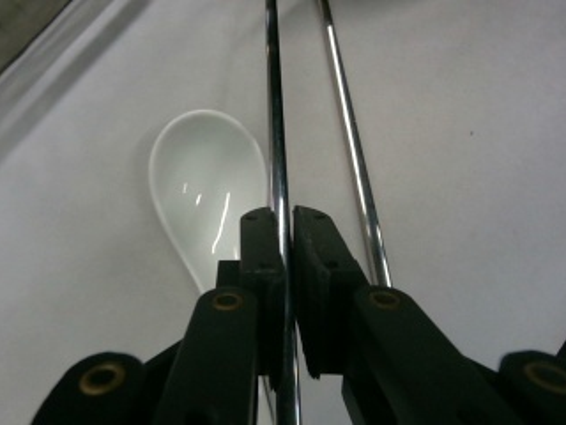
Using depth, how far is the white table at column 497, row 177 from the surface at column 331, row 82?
about 80 mm

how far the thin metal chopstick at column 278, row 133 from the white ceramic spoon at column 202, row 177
about 36 mm

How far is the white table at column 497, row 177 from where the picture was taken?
about 168 mm

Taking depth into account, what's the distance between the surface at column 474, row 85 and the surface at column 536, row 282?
about 86 mm

